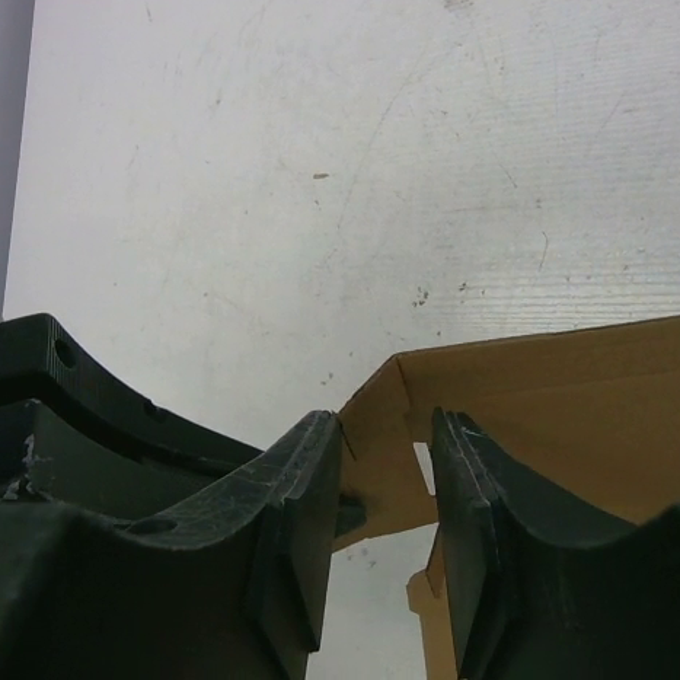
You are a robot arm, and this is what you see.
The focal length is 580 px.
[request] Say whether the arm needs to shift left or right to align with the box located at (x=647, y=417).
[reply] right
